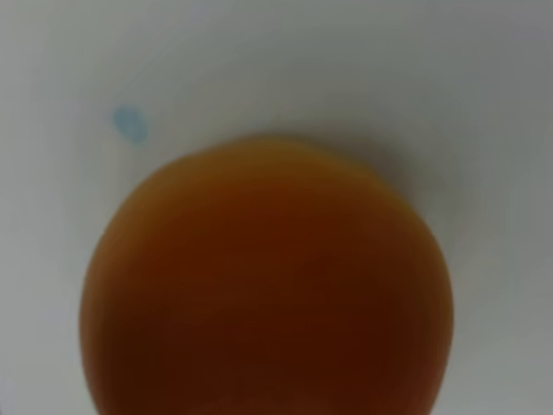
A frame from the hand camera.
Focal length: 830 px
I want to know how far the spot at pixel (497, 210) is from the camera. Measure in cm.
~16.8 centimeters
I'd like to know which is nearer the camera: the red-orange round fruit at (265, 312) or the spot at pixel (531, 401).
the red-orange round fruit at (265, 312)
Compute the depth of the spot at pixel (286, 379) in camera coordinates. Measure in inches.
~5.0 inches
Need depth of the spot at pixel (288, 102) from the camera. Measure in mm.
~161 millimeters
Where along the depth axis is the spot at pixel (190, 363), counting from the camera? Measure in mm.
~128 millimeters
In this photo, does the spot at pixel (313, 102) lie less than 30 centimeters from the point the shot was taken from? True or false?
true
